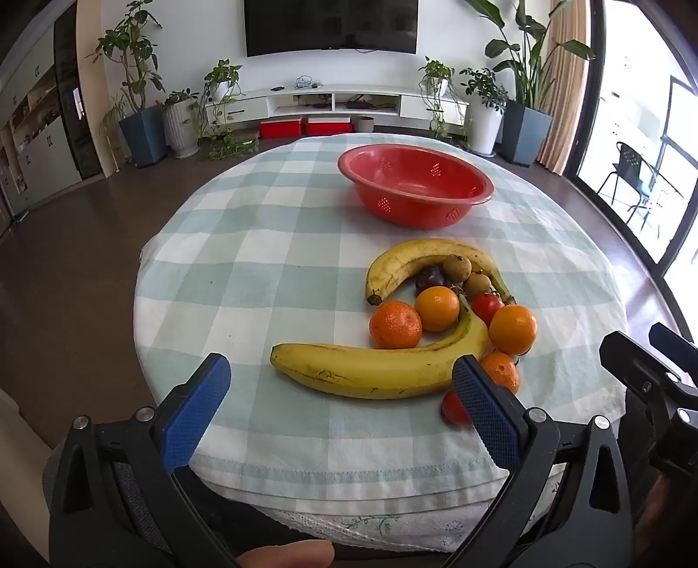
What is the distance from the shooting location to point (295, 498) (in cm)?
12.0

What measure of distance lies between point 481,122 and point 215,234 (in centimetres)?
213.8

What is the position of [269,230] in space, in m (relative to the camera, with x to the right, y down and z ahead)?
(-0.081, -0.056, 0.298)

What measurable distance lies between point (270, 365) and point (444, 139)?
6.729ft

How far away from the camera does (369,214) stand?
1.065ft

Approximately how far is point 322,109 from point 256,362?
209.0 centimetres

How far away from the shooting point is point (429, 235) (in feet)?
0.96

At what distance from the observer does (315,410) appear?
0.532 feet

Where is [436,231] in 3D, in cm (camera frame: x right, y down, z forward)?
(11.2, -5.6, 29.8)

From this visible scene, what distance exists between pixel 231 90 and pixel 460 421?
2.37 metres

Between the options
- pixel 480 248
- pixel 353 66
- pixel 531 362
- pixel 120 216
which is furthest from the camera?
pixel 353 66

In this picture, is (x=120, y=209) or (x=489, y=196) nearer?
(x=489, y=196)

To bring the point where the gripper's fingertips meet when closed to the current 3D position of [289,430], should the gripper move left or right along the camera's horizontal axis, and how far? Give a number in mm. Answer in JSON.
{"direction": "left", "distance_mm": 32}

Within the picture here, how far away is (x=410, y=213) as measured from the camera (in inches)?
10.42

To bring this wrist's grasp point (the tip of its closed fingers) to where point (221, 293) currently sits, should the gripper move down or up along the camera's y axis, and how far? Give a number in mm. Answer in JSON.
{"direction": "up", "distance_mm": 21}

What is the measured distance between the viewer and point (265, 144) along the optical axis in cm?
183.6

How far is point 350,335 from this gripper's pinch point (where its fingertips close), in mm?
77

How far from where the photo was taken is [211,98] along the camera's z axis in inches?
62.96

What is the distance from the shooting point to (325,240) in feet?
0.94

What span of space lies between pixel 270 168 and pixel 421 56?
6.867 ft

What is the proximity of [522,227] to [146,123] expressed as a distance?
2555 mm

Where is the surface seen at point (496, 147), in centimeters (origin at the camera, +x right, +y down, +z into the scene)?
(140.5, -118.1, 191.4)

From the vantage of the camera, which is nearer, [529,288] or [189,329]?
[189,329]

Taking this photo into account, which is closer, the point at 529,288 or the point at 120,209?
the point at 529,288

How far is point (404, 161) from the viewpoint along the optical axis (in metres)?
0.37

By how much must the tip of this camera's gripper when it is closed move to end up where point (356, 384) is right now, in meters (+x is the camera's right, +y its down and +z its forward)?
(0.010, 0.028, 0.022)

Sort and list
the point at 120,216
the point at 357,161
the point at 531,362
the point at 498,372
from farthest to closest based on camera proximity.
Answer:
the point at 120,216
the point at 357,161
the point at 531,362
the point at 498,372
